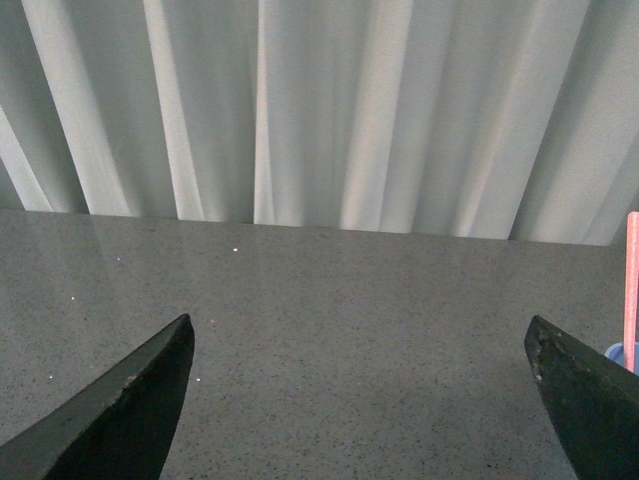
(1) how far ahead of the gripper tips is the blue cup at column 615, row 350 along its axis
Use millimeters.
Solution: 180 mm
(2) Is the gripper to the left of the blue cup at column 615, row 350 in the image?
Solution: Yes
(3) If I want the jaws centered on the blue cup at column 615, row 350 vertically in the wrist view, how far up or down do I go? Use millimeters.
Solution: 187 mm down
